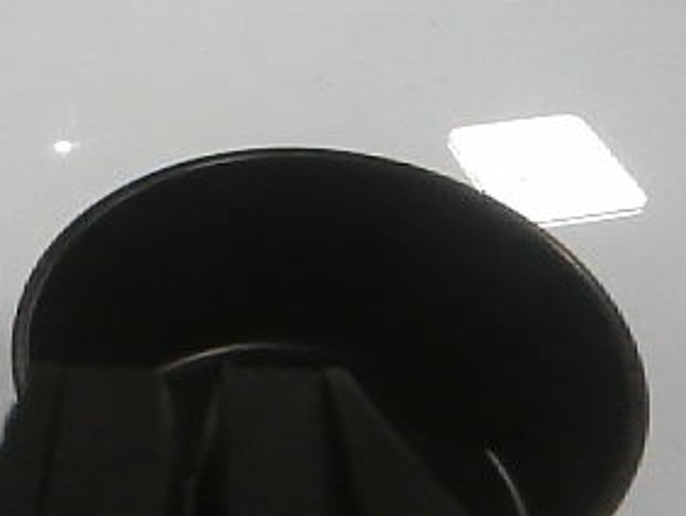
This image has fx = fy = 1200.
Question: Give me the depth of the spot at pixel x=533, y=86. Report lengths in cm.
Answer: Estimated at 61.0 centimetres.

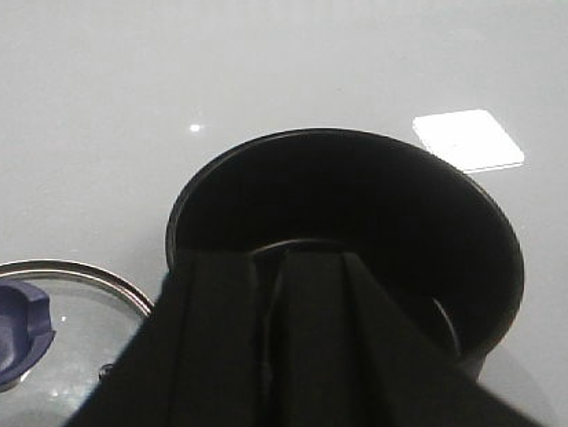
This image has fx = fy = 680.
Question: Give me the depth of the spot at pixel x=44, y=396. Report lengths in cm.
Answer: Estimated at 36.6 centimetres.

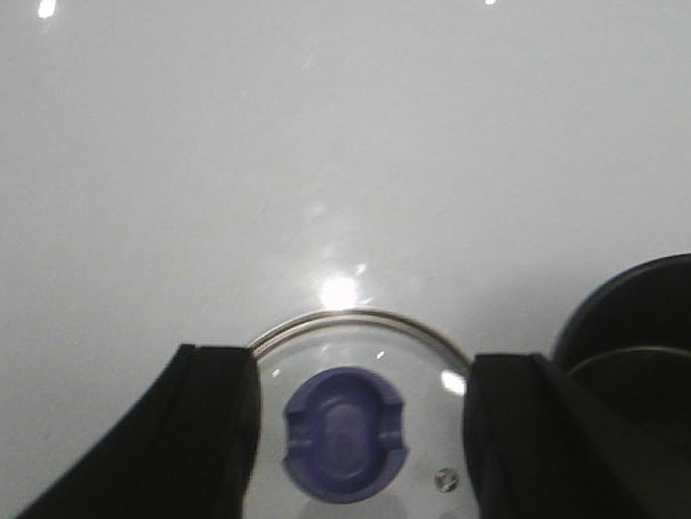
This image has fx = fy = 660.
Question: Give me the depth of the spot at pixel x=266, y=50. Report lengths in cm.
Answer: Estimated at 51.4 centimetres.

